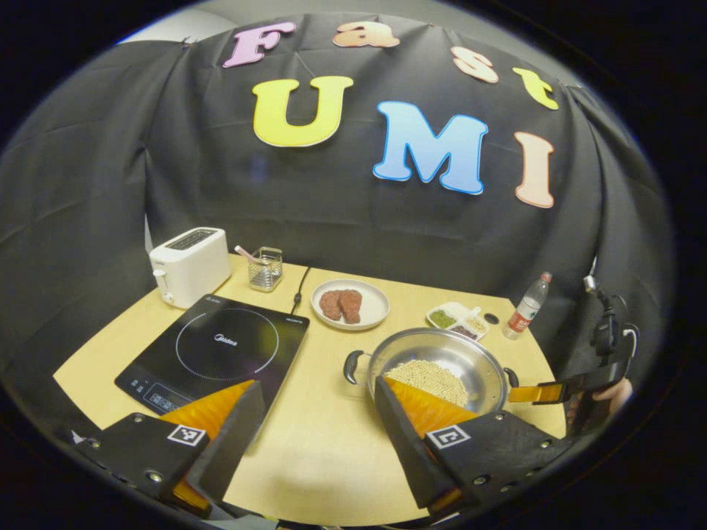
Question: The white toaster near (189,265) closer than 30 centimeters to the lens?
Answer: No.

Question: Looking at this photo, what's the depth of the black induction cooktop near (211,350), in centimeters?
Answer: Approx. 36.6 centimeters.

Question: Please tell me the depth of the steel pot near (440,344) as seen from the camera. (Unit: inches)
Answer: Approx. 18.6 inches.

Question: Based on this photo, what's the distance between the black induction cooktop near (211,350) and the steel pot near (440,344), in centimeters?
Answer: Approx. 47.9 centimeters.

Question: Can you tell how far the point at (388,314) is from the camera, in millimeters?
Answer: Approx. 639 millimeters.

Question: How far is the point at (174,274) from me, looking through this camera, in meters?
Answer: Approx. 0.449 meters.

